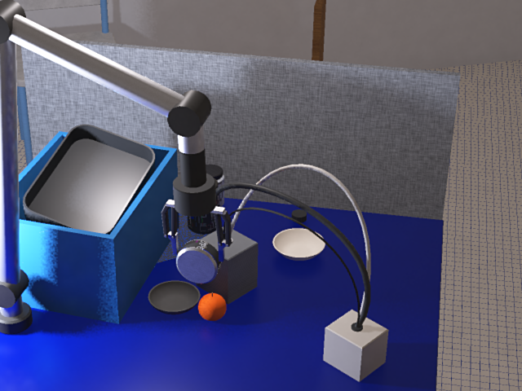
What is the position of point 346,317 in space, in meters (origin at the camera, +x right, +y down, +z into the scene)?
(0.175, 0.250, 2.212)

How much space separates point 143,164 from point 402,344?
723 mm

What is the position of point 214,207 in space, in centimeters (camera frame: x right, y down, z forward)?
(-8.6, 2.2, 201.8)

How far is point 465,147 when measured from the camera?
466.7 cm

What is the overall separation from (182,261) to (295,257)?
46.9 centimetres

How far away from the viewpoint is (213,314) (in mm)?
2304

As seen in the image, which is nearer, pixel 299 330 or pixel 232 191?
pixel 299 330

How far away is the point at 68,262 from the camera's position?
227.1cm

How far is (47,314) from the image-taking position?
2348 millimetres

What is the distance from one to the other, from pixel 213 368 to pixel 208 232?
1.616 feet

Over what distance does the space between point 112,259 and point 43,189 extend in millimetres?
294

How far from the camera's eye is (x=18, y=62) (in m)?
4.240

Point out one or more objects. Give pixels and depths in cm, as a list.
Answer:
- can (198, 261): 207.8 cm

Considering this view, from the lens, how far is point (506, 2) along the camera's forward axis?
527.0 centimetres

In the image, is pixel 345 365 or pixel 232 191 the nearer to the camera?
pixel 345 365

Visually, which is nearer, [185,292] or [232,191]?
[185,292]

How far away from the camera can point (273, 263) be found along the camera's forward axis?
2.526 meters

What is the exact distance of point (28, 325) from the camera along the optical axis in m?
2.296
